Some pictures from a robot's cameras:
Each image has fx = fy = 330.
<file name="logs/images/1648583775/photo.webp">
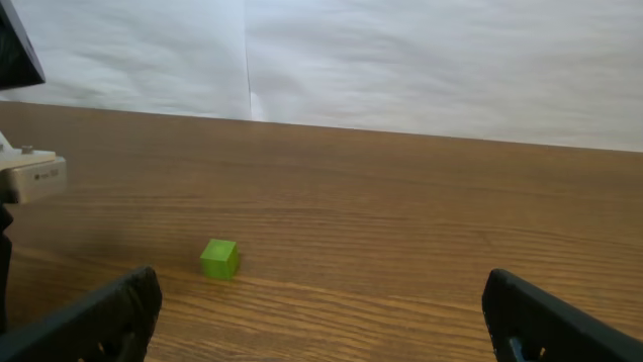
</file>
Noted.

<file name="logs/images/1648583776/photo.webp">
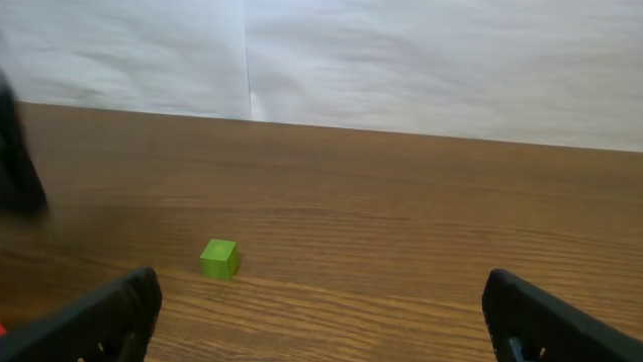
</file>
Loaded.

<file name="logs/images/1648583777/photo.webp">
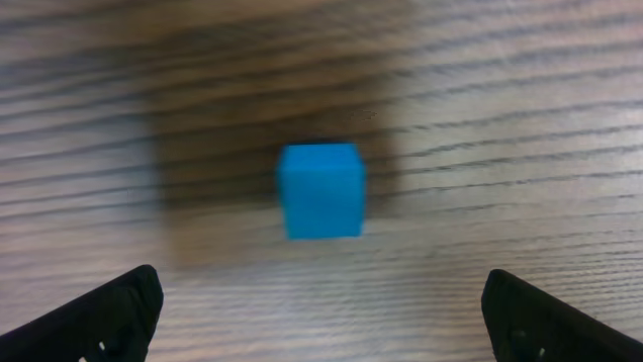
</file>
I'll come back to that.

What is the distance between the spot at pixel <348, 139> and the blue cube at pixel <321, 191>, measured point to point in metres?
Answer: 0.029
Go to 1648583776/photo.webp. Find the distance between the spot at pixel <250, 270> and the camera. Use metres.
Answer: 0.327
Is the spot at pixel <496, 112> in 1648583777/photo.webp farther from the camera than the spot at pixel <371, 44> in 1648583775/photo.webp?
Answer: nope
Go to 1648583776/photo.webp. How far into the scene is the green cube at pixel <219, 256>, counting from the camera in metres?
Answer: 0.305
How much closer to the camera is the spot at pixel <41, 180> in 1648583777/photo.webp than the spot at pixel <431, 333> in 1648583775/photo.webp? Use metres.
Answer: 0.146
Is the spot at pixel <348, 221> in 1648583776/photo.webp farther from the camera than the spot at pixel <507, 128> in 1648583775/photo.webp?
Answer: nope
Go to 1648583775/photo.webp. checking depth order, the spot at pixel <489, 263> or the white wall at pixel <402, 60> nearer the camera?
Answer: spot at pixel <489, 263>
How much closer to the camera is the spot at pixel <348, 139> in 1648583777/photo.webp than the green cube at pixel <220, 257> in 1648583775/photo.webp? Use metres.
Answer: 0.178
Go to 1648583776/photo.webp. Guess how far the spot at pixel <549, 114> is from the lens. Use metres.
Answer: 0.572
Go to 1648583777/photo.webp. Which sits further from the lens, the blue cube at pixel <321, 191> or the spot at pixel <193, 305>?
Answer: spot at pixel <193, 305>
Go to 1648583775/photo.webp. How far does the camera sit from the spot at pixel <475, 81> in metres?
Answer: 0.564
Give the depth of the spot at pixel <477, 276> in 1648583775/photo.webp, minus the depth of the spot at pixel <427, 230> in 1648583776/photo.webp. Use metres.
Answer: -0.059
